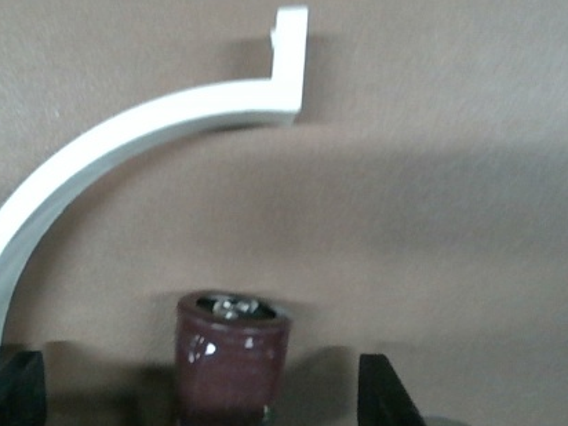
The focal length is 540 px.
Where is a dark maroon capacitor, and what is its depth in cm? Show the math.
Position in the image: (228, 359)
Edges: (176, 397), (268, 409)
Span in the image = sqrt((268 - 176)^2 + (409 - 397)^2) = 93 px
Real span ≈ 2.3 cm
Depth = focal length * real span / span in the image = 540 * 2.3 / 93 = 13.4 cm
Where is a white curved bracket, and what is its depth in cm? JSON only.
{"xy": [86, 168], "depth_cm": 12.9}
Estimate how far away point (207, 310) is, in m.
0.136
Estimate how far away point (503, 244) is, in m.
0.152
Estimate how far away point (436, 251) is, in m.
0.152
